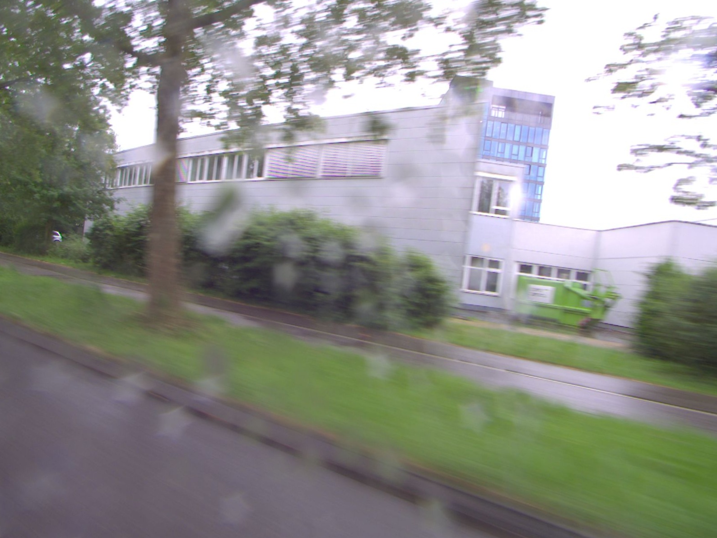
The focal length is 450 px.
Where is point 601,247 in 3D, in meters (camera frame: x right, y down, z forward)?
(15.16, -1.26, 28.69)

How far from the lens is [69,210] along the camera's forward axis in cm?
2730

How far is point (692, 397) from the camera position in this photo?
28.4 ft

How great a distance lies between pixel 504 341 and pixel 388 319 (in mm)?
3195

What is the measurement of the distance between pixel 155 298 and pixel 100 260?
58.2 feet

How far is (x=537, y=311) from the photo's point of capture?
83.6 ft

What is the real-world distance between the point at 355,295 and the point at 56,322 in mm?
7832

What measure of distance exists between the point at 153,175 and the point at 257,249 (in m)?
7.43

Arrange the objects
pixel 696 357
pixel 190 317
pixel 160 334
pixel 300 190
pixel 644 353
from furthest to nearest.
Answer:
pixel 300 190 → pixel 644 353 → pixel 696 357 → pixel 190 317 → pixel 160 334

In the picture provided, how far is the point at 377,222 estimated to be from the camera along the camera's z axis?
23.3m

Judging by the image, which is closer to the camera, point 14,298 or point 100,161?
point 14,298

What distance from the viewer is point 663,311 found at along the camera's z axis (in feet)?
34.0

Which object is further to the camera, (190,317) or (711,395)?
(711,395)

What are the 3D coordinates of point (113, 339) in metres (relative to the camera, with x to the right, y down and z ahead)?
(-3.71, 1.03, 6.54)

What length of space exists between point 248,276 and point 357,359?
8.99 meters

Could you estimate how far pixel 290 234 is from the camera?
1547 cm

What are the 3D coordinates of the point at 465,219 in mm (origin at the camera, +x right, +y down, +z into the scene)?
(4925, -2187, 20870)

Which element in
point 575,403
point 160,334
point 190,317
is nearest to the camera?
point 575,403

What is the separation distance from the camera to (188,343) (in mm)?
7411

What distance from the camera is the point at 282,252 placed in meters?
14.9

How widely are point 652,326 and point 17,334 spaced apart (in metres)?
14.8

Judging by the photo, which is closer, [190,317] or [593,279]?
[190,317]

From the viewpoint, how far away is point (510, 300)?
28.5 m
